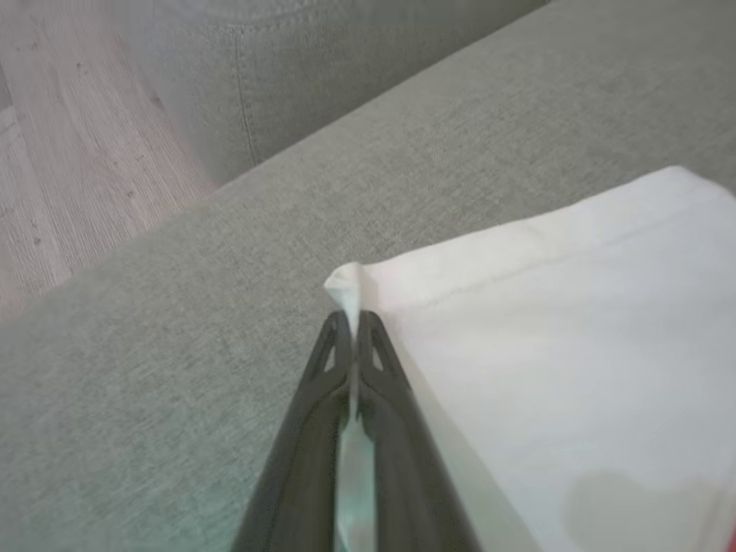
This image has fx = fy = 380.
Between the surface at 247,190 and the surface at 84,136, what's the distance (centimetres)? 67.8 cm
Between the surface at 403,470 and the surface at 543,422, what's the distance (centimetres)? 5.0 cm
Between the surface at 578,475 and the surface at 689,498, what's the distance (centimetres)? 2.4 cm
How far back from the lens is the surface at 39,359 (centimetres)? 12.2 cm
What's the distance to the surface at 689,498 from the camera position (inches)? 3.2 in
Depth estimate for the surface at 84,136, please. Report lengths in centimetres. 62.4 cm
